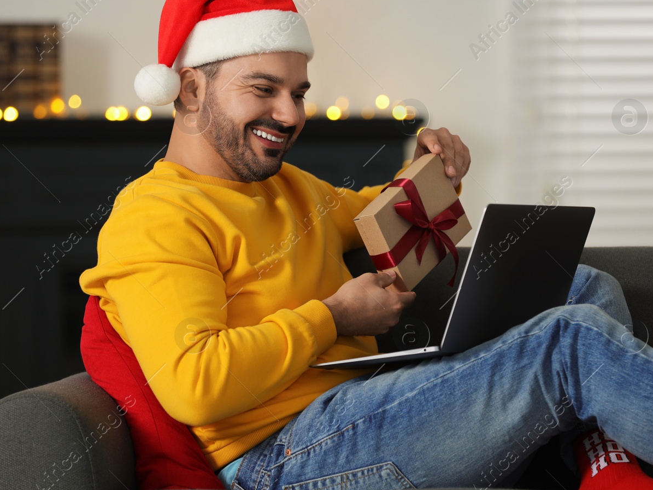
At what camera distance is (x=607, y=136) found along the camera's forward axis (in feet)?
7.52

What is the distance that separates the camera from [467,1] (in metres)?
2.35

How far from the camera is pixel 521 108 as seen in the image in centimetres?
236

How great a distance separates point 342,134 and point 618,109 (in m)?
0.87

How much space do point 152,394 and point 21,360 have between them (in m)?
1.32

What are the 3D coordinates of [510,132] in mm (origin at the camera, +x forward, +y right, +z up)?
(2378, 605, 371)

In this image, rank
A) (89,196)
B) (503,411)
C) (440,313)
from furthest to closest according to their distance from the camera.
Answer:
1. (89,196)
2. (440,313)
3. (503,411)

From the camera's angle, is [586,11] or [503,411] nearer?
[503,411]

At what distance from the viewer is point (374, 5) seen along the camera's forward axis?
2.33 meters

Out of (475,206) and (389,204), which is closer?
(389,204)

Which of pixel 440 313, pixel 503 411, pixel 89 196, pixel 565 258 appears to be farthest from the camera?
pixel 89 196

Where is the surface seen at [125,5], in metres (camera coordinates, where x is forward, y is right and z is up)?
(2.26, -0.64, 0.77)

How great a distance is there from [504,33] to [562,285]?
1412 millimetres

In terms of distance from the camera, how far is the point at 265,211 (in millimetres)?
1260

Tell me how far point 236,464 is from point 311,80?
1.53m

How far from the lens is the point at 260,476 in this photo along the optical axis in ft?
3.38

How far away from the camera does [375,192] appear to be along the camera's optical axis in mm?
1527

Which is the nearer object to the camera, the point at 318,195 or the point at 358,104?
the point at 318,195

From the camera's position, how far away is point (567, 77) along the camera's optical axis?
229 cm

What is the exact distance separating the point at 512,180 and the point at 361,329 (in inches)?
54.7

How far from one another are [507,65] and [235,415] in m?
1.73

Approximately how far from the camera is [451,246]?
1.30 m

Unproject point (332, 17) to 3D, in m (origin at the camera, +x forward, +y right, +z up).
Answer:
(2.31, 0.02, 0.74)
